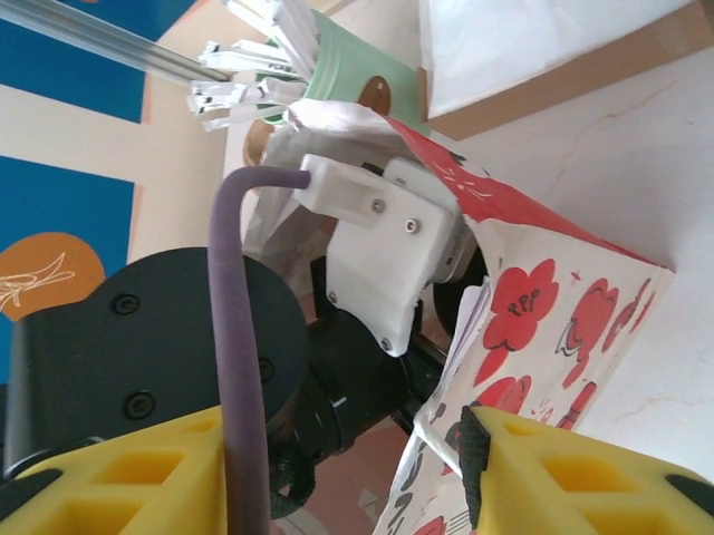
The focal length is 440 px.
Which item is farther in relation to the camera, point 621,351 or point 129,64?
point 129,64

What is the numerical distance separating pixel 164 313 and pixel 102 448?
46 mm

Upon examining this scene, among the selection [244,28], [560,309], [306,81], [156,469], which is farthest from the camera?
[244,28]

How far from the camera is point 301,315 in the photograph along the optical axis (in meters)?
0.12

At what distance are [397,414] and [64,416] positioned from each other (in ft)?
0.51

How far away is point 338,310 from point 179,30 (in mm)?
730

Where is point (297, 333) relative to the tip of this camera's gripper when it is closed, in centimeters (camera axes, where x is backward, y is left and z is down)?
(-2.2, 1.7, -1.6)

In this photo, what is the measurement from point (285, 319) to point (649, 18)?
310mm

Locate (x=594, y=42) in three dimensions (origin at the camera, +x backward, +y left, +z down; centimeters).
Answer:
(-30.0, -16.5, -15.5)

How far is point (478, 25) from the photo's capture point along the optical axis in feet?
1.23

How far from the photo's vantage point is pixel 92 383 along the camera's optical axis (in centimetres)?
9.8

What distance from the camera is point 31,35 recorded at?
2.229ft

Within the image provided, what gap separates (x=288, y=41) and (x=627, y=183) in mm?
271

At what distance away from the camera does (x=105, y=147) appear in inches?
29.72

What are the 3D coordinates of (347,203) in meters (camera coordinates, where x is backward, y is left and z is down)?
(-0.157, 0.003, -0.023)

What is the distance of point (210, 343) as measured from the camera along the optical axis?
109mm

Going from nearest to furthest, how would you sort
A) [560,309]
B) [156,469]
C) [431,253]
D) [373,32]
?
[156,469], [431,253], [560,309], [373,32]

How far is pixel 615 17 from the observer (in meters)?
0.29

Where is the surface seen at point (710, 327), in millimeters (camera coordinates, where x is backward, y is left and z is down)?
(-279, -228, 38)

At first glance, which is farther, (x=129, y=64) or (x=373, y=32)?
(x=129, y=64)

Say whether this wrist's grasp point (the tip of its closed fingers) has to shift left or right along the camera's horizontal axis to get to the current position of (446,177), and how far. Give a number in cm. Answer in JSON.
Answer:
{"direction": "right", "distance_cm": 2.7}

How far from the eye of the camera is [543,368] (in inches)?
7.76

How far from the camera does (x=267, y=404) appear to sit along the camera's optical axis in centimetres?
10.4

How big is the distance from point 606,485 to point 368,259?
0.12 metres

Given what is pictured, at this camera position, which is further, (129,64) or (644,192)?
(129,64)

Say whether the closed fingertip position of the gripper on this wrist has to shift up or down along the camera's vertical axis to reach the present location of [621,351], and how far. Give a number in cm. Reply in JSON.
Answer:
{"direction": "down", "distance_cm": 2.4}

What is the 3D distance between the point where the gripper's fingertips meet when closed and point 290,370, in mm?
25
